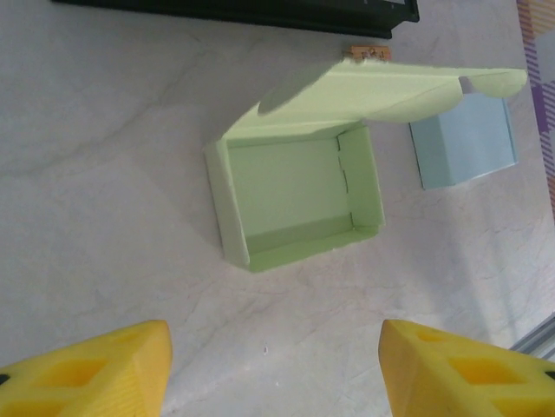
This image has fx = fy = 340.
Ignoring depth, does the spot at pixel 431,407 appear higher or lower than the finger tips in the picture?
In the picture, the spot at pixel 431,407 appears lower than the finger tips.
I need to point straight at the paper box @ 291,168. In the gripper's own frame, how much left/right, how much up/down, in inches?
Go 0.7 in to the right and 1.5 in down.
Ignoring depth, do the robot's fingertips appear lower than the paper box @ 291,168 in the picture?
Yes.
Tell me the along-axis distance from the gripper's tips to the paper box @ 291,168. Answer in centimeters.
Approximately 25.0 cm.
